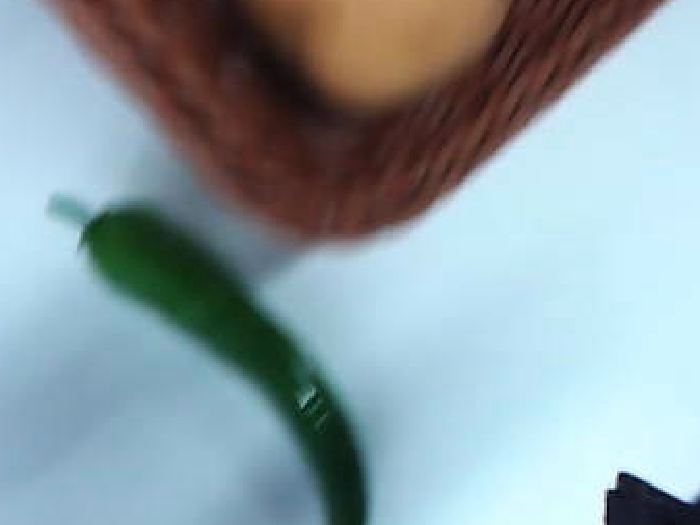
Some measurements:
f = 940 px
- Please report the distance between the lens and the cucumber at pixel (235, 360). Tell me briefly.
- In camera coordinates, the cucumber at pixel (235, 360) has a depth of 0.313m.
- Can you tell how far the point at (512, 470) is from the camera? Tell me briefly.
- From where the picture was taken, the point at (512, 470) is about 0.340m away.
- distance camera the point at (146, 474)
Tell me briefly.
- The range from the camera to the point at (146, 474) is 0.330m.
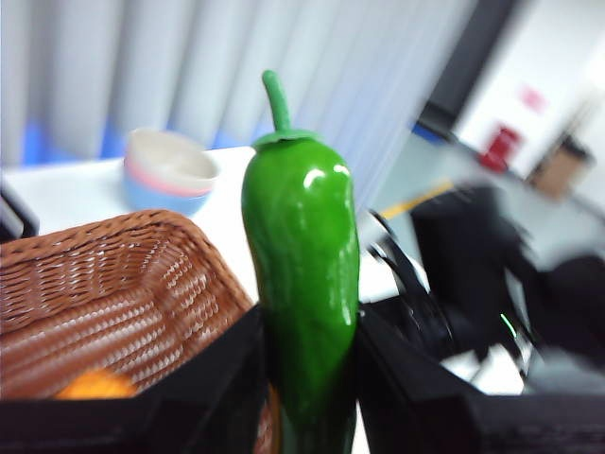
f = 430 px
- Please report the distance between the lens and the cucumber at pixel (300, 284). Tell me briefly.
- In camera coordinates, the cucumber at pixel (300, 284) has a depth of 0.098m.
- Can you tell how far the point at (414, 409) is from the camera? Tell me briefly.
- From where the picture was taken, the point at (414, 409) is about 0.073m away.
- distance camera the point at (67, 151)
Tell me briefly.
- The range from the camera to the point at (67, 151) is 0.744m.
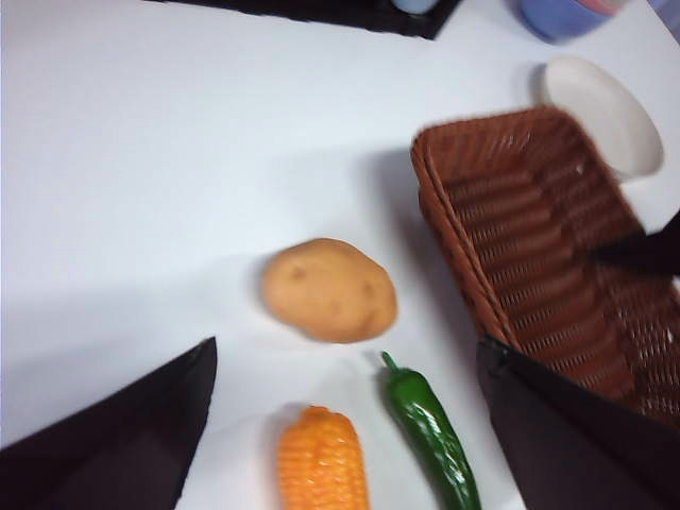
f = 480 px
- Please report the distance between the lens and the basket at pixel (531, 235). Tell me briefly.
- In camera coordinates, the basket at pixel (531, 235) has a depth of 0.438m.
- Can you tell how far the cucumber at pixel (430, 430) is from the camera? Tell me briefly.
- From where the picture was taken, the cucumber at pixel (430, 430) is about 0.309m away.
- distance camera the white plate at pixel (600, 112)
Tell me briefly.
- The range from the camera to the white plate at pixel (600, 112) is 0.650m.
